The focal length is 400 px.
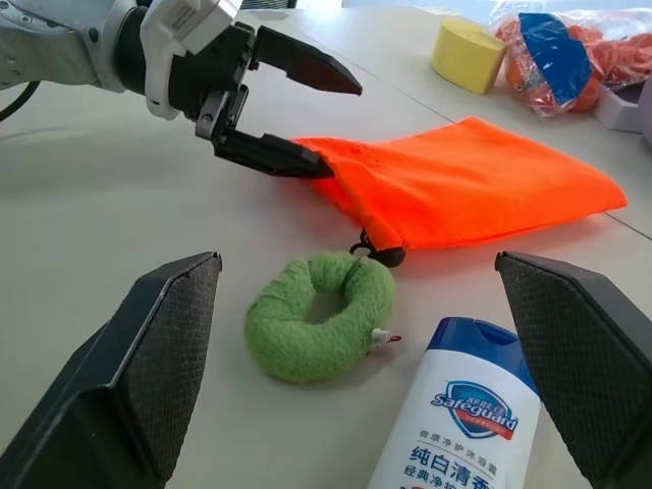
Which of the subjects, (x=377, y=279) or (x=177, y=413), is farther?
(x=377, y=279)

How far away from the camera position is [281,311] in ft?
0.56

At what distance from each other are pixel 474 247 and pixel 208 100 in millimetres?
182

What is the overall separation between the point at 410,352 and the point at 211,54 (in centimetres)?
19.3

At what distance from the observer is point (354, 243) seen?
0.24m

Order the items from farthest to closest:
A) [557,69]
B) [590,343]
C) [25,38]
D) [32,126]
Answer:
[557,69], [32,126], [25,38], [590,343]

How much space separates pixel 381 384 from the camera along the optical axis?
17.0 cm

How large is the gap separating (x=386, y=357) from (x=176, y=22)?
0.634 ft

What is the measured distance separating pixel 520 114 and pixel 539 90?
36 mm

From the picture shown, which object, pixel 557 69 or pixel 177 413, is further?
pixel 557 69

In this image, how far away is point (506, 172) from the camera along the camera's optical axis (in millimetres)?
278

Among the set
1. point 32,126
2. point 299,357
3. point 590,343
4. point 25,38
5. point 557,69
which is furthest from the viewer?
point 557,69

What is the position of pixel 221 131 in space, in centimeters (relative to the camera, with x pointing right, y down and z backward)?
(-5.9, -6.7, -23.9)

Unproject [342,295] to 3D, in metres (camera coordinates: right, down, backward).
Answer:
(0.011, 0.026, -0.199)

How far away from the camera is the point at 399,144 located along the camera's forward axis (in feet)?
1.05

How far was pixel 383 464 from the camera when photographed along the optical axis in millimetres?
128

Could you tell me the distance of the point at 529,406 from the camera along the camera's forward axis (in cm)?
14.2

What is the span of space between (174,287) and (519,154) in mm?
304

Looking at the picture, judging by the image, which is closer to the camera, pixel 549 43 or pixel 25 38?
pixel 25 38

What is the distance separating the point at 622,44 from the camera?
16.97 inches

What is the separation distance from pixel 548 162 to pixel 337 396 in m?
0.24

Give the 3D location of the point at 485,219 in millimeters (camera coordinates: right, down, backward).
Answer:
(99, -15, -241)

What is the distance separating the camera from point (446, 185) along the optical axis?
0.25 meters
